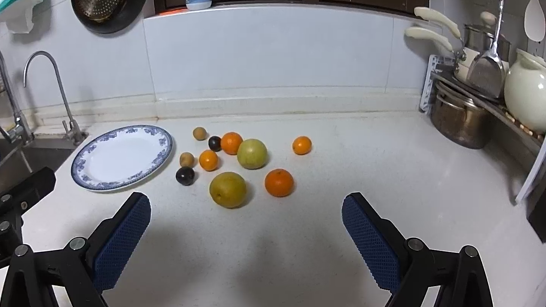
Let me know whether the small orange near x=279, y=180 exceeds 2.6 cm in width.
yep
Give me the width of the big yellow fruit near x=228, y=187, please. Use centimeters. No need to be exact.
5 cm
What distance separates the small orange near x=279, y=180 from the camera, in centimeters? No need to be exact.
31 cm
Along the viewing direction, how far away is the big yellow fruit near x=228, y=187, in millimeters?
285 mm
